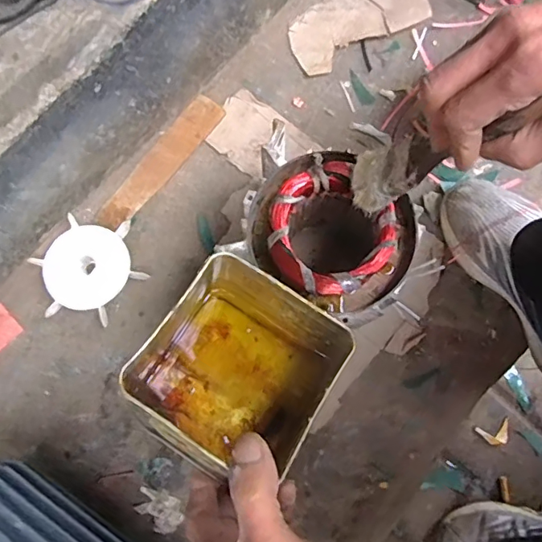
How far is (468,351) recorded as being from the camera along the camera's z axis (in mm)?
585

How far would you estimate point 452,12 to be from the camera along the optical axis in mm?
690

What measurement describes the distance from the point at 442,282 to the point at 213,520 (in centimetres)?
39.7

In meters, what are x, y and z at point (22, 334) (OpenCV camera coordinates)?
(-0.295, 0.075, 0.584)

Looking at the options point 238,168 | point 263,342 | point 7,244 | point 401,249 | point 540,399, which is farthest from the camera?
point 540,399

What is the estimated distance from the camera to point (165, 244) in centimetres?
60.5

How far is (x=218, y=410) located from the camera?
0.365m

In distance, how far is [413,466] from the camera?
580 millimetres

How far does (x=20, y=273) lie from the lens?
0.604 metres

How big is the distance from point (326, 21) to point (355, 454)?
0.564 meters

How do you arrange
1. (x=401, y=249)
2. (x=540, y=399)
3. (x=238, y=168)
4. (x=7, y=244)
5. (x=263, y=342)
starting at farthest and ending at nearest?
1. (x=540, y=399)
2. (x=238, y=168)
3. (x=7, y=244)
4. (x=401, y=249)
5. (x=263, y=342)

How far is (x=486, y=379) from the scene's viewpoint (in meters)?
0.588

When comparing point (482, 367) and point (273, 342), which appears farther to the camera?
point (482, 367)

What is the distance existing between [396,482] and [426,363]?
14.4cm

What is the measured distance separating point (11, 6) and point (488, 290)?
1.937 ft

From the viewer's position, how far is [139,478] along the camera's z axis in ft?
1.826

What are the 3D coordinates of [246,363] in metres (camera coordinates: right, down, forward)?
(-0.019, 0.071, 0.381)

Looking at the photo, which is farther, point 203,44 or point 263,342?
point 203,44

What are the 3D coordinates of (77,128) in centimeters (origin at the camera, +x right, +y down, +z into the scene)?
(-20.3, -15.0, 51.6)

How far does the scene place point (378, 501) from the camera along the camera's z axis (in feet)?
1.881

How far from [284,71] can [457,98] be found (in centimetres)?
42.4

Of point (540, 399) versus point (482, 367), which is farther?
point (540, 399)

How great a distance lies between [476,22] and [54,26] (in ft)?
1.761
